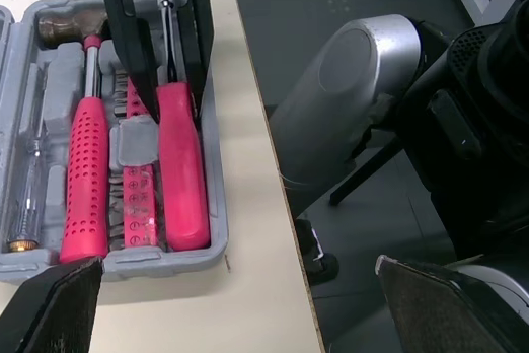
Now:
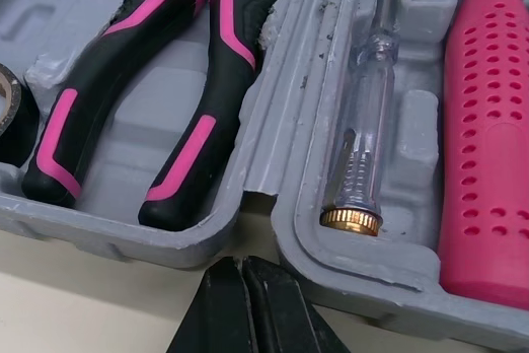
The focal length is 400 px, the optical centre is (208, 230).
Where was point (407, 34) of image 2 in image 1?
[54, 132]
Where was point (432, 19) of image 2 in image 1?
[60, 123]
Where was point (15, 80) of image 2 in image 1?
out of view
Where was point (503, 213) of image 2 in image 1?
[75, 224]
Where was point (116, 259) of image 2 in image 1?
out of view
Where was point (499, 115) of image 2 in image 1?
[79, 175]
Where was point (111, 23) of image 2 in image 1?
out of view
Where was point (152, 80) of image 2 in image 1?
out of view
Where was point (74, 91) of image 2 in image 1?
out of view
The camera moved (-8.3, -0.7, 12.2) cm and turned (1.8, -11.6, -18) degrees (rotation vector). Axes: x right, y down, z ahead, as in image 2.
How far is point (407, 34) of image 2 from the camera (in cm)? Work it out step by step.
Same point in image 1: (54, 132)
Lens distortion: small
With the camera's turn undone = (54, 132) rotated by (-1.8, 11.6, 18) degrees = (174, 121)
Parallax in x = 174 - 407 = -233 px
Pixels from centre = 174 - 208 = -34 px
Depth = (focal length * move right - pixels from centre * move ahead) / parallax = (400 * (-8.3) - (-34) * 12.2) / (-233) = (-3320 - (-414.8)) / (-233) = -2905.2 / (-233) = 12.5 cm
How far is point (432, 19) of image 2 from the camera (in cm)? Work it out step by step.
Same point in image 1: (60, 123)
Lens distortion: small
With the camera's turn undone = (60, 123) rotated by (-1.8, 11.6, 18) degrees = (182, 114)
Parallax in x = 182 - 432 = -250 px
Pixels from centre = 182 - 208 = -26 px
Depth = (focal length * move right - pixels from centre * move ahead) / parallax = (400 * (-8.3) - (-26) * 12.2) / (-250) = (-3320 - (-317.2)) / (-250) = -3002.8 / (-250) = 12.0 cm
